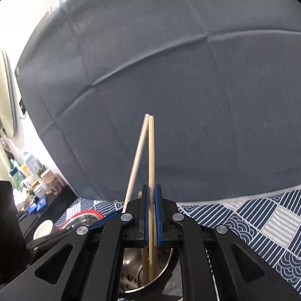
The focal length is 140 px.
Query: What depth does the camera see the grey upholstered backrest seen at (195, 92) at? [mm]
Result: Somewhere near 187 mm.
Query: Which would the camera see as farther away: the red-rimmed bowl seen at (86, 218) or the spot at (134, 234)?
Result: The red-rimmed bowl seen at (86, 218) is the more distant one.
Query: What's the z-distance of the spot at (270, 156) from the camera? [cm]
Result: It's about 18.8 cm away.
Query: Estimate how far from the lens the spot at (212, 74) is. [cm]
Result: The spot at (212, 74) sits about 16.3 cm away.
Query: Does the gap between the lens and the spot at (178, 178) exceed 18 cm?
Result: Yes.
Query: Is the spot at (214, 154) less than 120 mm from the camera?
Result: No.
